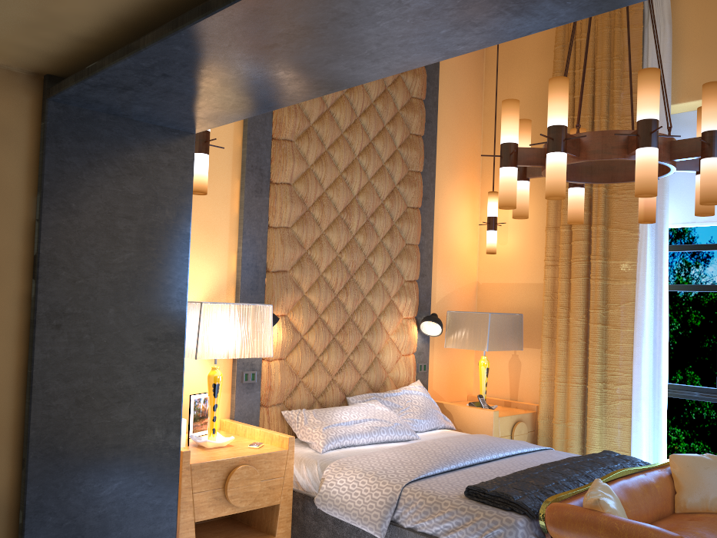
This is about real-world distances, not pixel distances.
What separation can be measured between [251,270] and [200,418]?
38.7 inches

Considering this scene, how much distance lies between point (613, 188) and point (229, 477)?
11.5 feet

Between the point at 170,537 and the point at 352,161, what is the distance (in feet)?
10.1

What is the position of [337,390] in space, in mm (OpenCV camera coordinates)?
(-148, 869, 4838)

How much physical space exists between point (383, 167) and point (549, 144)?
231 centimetres

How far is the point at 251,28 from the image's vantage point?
167 centimetres

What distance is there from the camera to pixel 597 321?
16.8 feet

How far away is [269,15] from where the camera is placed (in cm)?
159

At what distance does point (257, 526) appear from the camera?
3809 millimetres

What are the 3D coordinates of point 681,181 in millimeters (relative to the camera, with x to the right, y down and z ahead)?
(2427, -655, 5176)

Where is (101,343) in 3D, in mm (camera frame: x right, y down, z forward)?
(-937, 270, 2460)

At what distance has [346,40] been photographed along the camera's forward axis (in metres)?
1.72

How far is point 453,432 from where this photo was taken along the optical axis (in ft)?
16.6

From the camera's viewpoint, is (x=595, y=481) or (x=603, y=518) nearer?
(x=603, y=518)

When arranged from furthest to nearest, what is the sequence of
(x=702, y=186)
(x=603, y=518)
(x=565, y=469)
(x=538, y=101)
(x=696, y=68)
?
(x=538, y=101)
(x=696, y=68)
(x=565, y=469)
(x=702, y=186)
(x=603, y=518)

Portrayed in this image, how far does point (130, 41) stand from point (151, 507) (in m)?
1.69

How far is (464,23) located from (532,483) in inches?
97.6

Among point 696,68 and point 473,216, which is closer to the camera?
point 696,68

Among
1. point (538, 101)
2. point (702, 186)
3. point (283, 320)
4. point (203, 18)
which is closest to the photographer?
point (203, 18)

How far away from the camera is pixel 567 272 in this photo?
5331mm

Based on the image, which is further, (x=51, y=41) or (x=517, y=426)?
(x=517, y=426)

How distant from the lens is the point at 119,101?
232 cm

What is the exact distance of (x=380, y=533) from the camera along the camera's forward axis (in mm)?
3390
